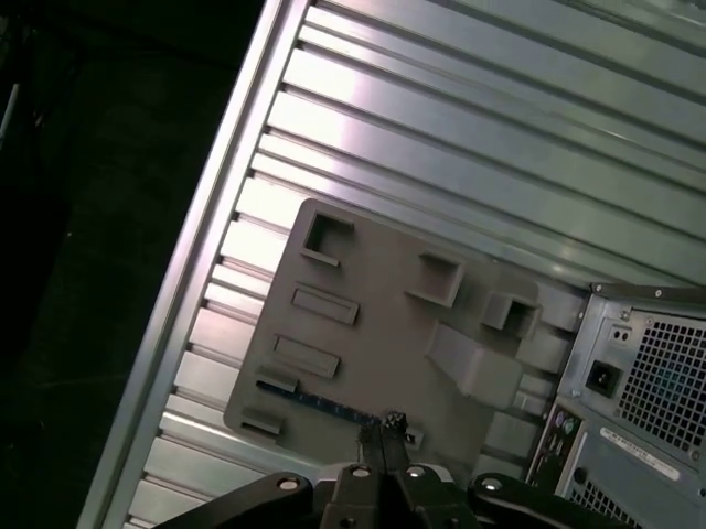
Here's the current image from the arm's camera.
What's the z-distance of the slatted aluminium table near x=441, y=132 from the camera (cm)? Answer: Approximately 38.0 cm
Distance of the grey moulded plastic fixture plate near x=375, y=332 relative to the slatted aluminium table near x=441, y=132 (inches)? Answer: Approximately 7.2 in
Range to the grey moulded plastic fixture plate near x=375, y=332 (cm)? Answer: Approximately 37.2 cm
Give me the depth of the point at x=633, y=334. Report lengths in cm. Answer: Approximately 32.9 cm
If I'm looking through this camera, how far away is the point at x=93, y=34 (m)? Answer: Approximately 1.167 m
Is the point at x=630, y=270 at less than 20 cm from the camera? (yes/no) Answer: No
